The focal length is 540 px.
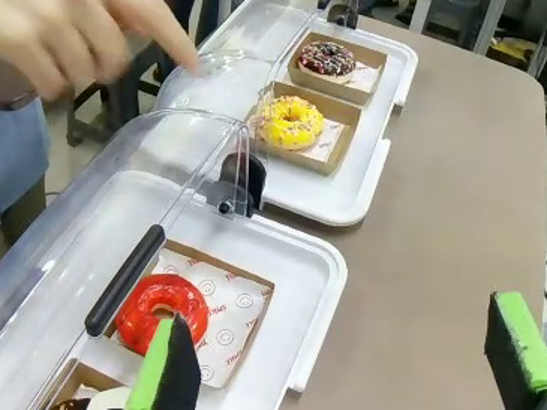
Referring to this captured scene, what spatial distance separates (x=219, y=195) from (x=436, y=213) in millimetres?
295

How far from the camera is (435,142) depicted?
0.801m

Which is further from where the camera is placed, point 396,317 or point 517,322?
point 396,317

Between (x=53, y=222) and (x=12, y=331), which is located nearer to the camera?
(x=12, y=331)

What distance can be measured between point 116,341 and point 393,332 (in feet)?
0.965

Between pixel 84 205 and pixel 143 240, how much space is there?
0.103 meters

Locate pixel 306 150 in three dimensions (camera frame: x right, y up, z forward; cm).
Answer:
(4.5, 7.4, 73.5)

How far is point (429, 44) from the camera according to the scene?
99.5 cm

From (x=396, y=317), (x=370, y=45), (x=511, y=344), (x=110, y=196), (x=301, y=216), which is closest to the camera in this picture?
(x=511, y=344)

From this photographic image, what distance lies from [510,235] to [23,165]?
30.48 inches

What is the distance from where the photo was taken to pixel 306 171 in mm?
704

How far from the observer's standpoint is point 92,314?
1.079ft

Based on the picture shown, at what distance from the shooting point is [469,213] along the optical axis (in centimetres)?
71.1

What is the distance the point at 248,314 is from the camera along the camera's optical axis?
0.564m

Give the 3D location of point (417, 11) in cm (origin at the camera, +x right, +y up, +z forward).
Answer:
(64.1, 85.8, 225.4)

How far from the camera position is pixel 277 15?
640mm

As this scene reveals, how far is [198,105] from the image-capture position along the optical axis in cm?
52.4

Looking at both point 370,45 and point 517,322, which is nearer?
point 517,322

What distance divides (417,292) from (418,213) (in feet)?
0.413

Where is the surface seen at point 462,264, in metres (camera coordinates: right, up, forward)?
(0.235, -0.077, 0.652)

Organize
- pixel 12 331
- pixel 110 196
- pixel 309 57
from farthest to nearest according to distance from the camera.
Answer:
1. pixel 309 57
2. pixel 110 196
3. pixel 12 331

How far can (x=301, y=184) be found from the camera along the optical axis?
688mm

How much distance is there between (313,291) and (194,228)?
0.156 m
